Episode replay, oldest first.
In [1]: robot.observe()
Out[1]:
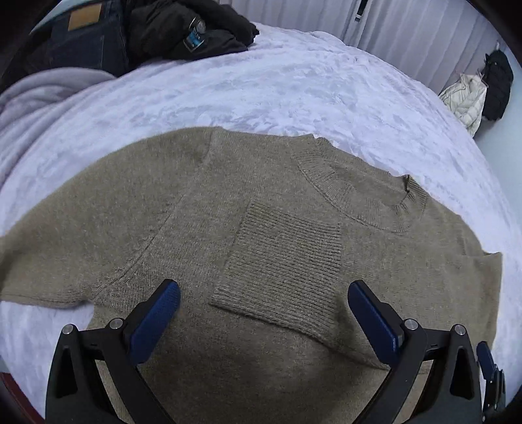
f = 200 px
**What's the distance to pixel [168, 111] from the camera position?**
22 cm

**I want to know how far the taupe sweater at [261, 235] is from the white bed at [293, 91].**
25 cm

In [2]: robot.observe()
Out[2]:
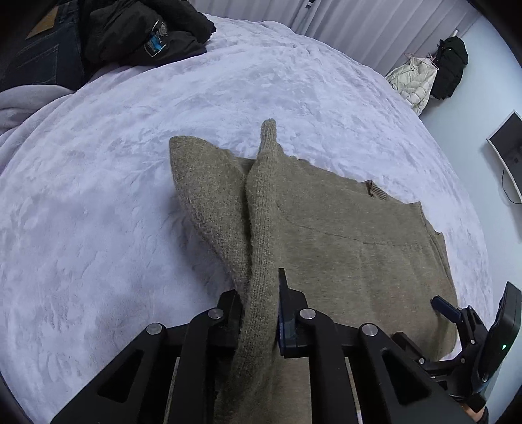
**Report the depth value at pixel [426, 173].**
38 cm

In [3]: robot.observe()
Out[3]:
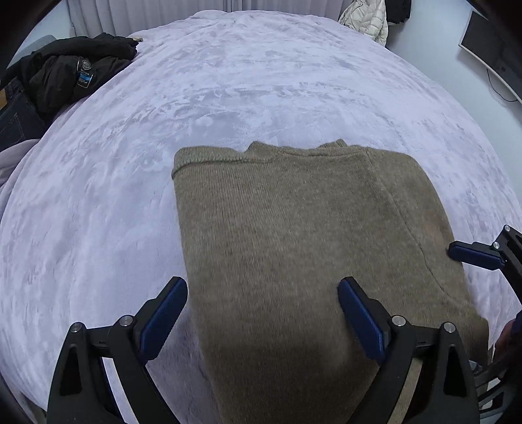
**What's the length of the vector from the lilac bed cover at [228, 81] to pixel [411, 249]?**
33 cm

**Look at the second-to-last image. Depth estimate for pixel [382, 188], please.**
29 cm

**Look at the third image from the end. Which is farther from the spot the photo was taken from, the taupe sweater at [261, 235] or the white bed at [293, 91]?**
the white bed

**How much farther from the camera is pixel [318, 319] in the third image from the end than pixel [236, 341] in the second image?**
5 cm

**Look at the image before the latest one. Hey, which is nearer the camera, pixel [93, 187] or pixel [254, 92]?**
pixel [93, 187]

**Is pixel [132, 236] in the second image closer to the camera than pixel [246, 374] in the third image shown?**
nope

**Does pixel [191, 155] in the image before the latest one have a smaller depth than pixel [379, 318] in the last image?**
nope

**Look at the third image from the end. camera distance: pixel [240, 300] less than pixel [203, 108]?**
yep

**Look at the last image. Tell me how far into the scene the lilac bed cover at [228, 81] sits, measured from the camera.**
26 cm

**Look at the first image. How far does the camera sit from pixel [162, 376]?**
8 cm

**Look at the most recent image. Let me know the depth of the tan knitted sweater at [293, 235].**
12 cm

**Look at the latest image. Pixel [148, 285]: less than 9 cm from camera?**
nope

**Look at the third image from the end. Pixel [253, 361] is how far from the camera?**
10 cm

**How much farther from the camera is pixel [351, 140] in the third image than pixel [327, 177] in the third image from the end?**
4 cm

